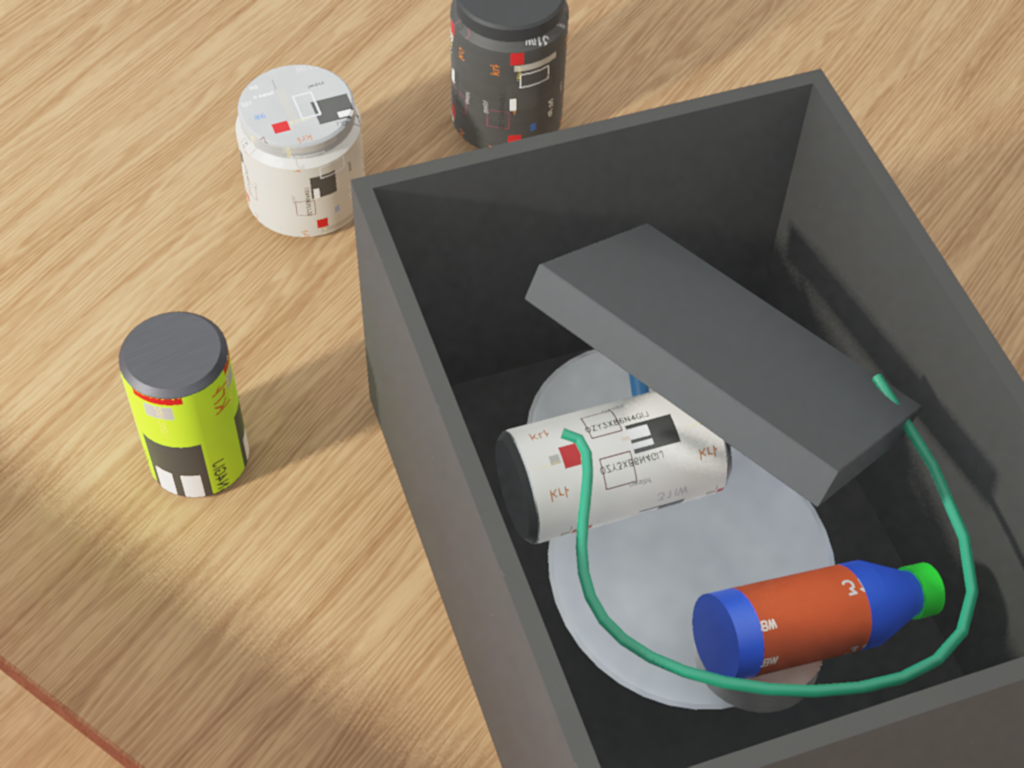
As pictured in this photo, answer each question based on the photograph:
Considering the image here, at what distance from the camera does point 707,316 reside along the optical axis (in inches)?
35.54

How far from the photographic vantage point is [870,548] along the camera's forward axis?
1030 mm

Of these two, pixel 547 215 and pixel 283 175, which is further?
pixel 283 175

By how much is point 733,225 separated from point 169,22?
53.1 cm

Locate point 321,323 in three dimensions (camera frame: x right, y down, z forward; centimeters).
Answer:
(-13.6, -4.3, 112.9)

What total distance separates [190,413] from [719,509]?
328 millimetres

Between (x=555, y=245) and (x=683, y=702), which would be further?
(x=555, y=245)

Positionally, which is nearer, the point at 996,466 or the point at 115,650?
the point at 996,466

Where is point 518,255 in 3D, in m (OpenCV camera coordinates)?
(0.004, -0.082, 1.006)

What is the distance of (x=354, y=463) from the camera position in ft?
3.485

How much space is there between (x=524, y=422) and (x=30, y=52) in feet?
1.750

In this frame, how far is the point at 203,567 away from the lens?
1.014 meters

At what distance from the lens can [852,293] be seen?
0.992 meters

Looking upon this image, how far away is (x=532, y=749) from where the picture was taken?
0.817m

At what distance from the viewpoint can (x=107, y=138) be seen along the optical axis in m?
1.228

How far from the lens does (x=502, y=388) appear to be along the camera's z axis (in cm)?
109.7

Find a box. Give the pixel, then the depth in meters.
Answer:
(724, 358), 0.869 meters

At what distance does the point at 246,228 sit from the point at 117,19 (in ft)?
0.845
